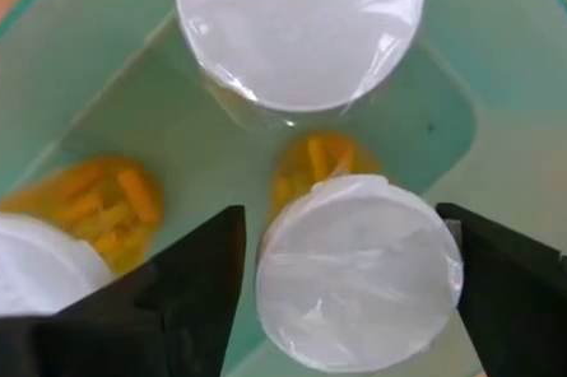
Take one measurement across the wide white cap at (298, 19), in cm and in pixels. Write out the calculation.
Actual span: about 4.2 cm
Edges: (180, 19), (419, 19)
Span in the image = 419 - 180 = 239 px
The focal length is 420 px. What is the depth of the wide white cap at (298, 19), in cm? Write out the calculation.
Depth = focal length * actual span / span in the image = 420 * 4.2 / 239 = 7.4 cm
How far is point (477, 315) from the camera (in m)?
0.085
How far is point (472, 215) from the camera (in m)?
0.099
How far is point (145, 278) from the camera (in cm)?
6.6
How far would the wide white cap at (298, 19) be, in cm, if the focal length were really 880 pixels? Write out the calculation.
Depth = focal length * actual span / span in the image = 880 * 4.2 / 239 = 15.5 cm
